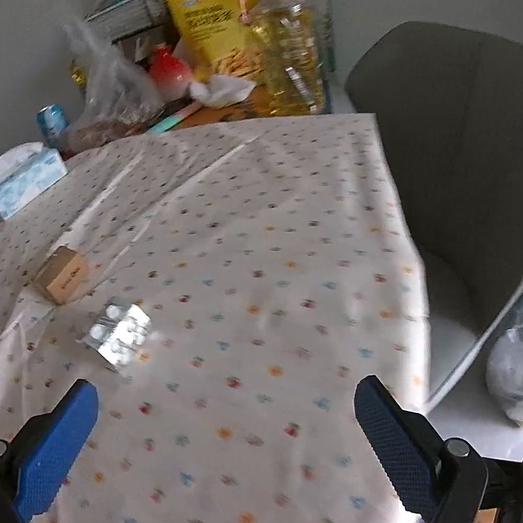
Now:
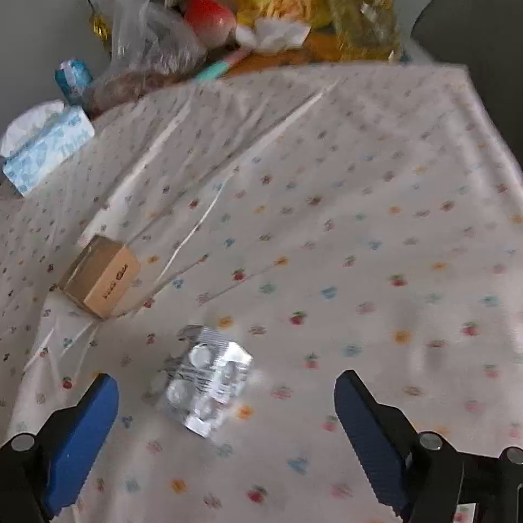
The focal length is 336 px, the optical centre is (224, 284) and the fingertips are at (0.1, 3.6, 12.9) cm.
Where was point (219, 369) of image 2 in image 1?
[125, 321]
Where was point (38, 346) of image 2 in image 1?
[11, 322]
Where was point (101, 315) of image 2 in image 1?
[59, 302]
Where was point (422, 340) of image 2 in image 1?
[269, 311]
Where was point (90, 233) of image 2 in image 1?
[55, 246]
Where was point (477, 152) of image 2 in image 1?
[356, 183]
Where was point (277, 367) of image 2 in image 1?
[167, 328]
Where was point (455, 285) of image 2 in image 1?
[303, 276]
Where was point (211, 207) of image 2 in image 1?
[143, 231]
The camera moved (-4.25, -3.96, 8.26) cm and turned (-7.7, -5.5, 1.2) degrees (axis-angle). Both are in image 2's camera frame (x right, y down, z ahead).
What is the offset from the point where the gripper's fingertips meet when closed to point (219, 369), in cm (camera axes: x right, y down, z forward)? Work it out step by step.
Same point in image 1: (125, 321)
Lens distortion: small
With the camera's turn undone = (125, 321) rotated by (7.7, 5.5, -1.2) degrees = (160, 277)
Shift in y = 277 - 369 = -92 px
Pixels from centre = 277 - 284 = -7 px
Depth = (focal length * move down - pixels from centre * move ahead) / shift = (336 * (-3.96) - (-7) * 8.26) / (-92) = (-1330.56 - (-57.82)) / (-92) = -1272.74 / (-92) = 13.8 cm
Right of the camera = (x - centre x) * depth / focal length = (219 - 224) * 13.8 / 336 = -0.2 cm
Down from the camera = (y - centre y) * depth / focal length = (369 - 284) * 13.8 / 336 = 3.5 cm
From the fingertips = (right, down, depth) - fingertips = (-0.2, 3.5, 13.8) - (0.1, 3.6, 12.9) = (-0.3, -0.1, 0.9) cm
Between the fingers? maybe
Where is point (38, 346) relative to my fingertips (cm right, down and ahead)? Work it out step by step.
Same point in image 1: (11, 322)
Lens distortion: significant, but it mostly cancels in the depth
With the camera's turn undone = (11, 322) rotated by (7.7, 5.5, -1.2) degrees = (55, 280)
Shift in y = 280 - 346 = -66 px
Pixels from centre = 280 - 284 = -4 px
Depth = (focal length * move down - pixels from centre * move ahead) / shift = (336 * (-3.96) - (-4) * 8.26) / (-66) = (-1330.56 - (-33.04)) / (-66) = -1297.52 / (-66) = 19.7 cm
Right of the camera: about -12.5 cm
Down from the camera: about 4.2 cm
From the fingertips = (right, down, depth) - fingertips = (-12.5, 4.2, 19.7) - (0.1, 3.6, 12.9) = (-12.6, 0.6, 6.8) cm
Between the fingers? no
